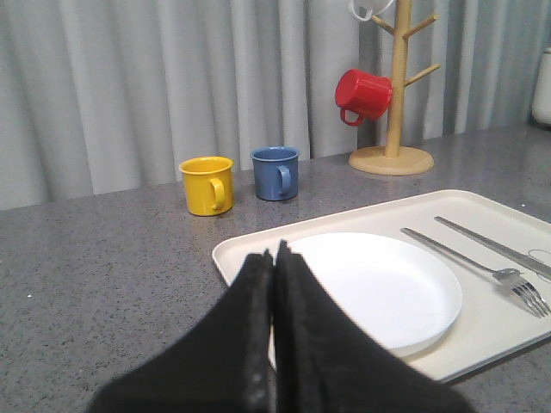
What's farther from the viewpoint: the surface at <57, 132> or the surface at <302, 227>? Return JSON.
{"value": "surface at <57, 132>"}
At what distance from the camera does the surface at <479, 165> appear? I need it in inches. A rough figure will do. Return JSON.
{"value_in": 30}
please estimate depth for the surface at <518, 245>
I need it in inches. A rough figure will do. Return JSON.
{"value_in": 19}
